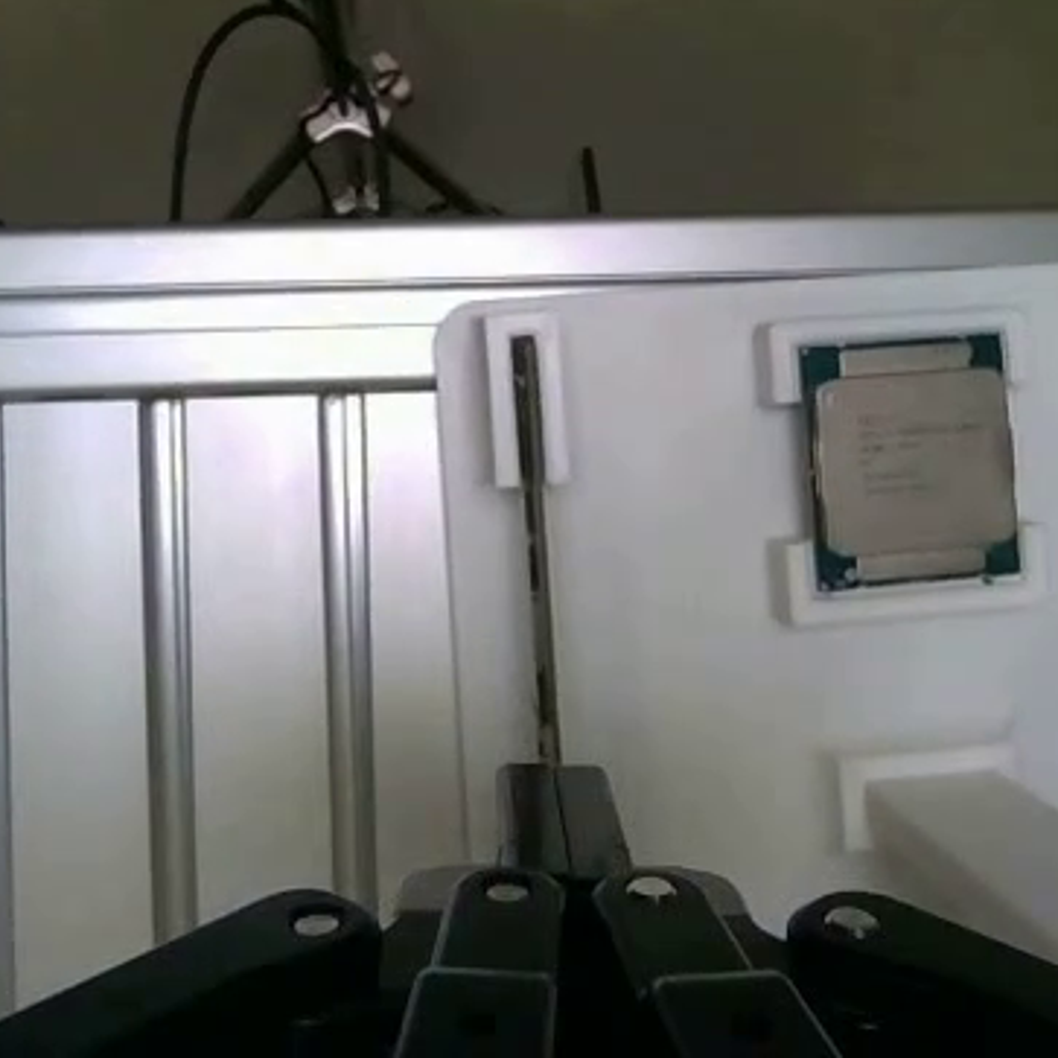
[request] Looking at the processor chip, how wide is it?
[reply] 0.042 m
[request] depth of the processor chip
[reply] 0.240 m
